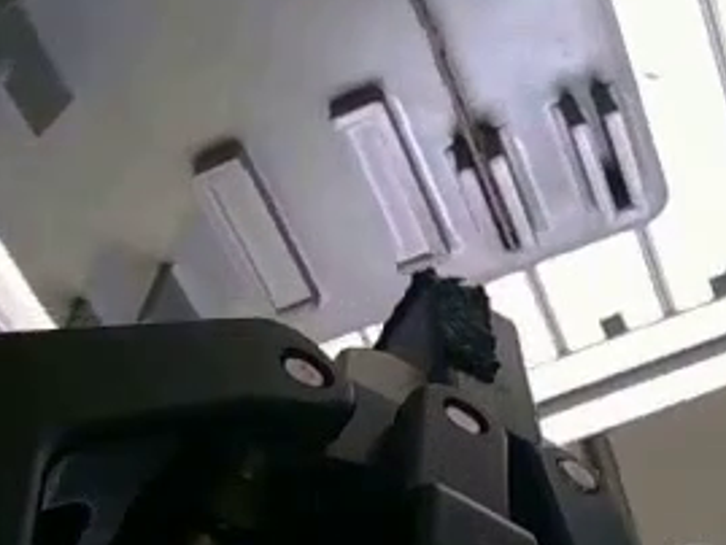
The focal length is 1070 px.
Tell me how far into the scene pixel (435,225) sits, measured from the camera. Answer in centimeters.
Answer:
34.1 cm
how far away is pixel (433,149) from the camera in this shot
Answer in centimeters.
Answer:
33.7 cm
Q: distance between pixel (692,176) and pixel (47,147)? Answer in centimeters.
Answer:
20.6 cm
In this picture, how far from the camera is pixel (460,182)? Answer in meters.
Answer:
0.340 m
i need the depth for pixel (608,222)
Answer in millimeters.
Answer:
345 mm
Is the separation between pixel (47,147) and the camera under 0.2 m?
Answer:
no
